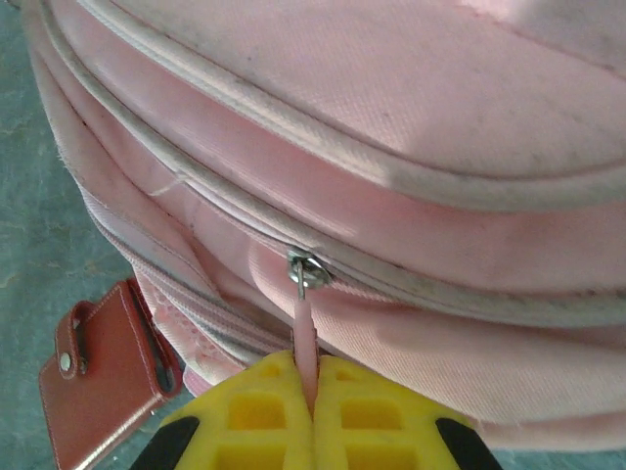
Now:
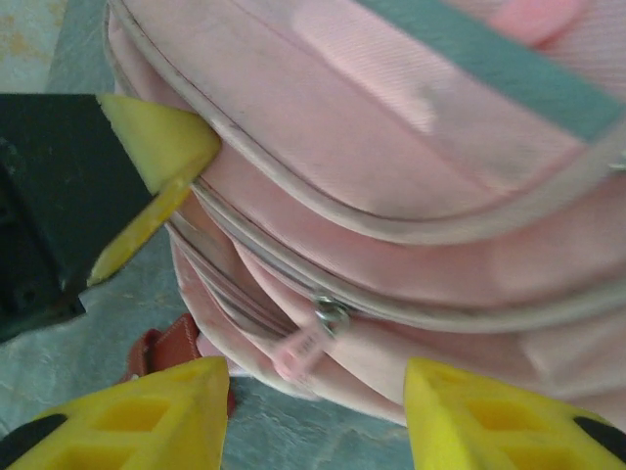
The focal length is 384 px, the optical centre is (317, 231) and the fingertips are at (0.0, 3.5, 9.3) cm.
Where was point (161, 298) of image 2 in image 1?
[92, 265]
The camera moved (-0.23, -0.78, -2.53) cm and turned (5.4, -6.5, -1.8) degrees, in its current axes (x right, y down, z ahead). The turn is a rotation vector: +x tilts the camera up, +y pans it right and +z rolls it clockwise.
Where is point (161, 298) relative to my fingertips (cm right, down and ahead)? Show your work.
Match in image 1: (92, 265)
Lens distortion: small
Without the rotation = (92, 265) rotated by (-5.4, 6.5, 1.8) degrees = (143, 293)
Disparity in x = 143 - 161 = -18 px
Pixels from centre = 143 - 317 = -174 px
Depth = (focal length × move right - pixels from centre × move ahead) / disparity = (384 × (-0.23) - (-174) × (-2.53)) / (-18) = (-88.32 - 440.22) / (-18) = -528.54 / (-18) = 29.4 cm
Right of the camera = (x - centre x) × depth / focal length = (161 - 317) × 29.4 / 384 = -11.9 cm
Down from the camera = (y - centre y) × depth / focal length = (298 - 231) × 29.4 / 384 = 5.1 cm
From the fingertips = (right, down, depth) - fingertips = (-11.9, 5.1, 29.4) - (0.0, 3.5, 9.3) = (-11.9, 1.6, 20.1) cm
Between the fingers? no
